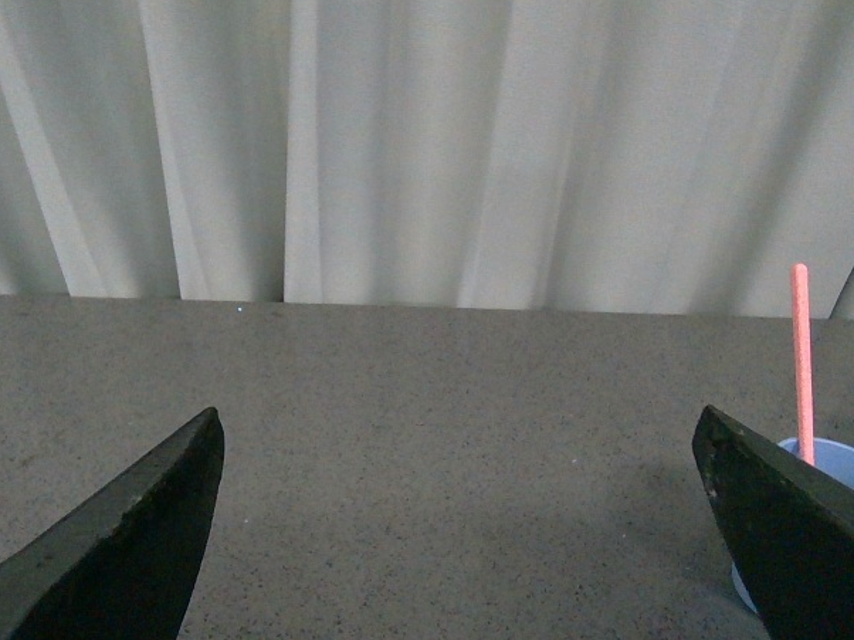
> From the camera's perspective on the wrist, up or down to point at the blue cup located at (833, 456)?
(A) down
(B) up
A
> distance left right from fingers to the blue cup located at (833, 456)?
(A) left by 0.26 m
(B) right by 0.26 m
B
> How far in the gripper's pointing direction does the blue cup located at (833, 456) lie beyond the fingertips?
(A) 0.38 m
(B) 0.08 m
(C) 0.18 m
C
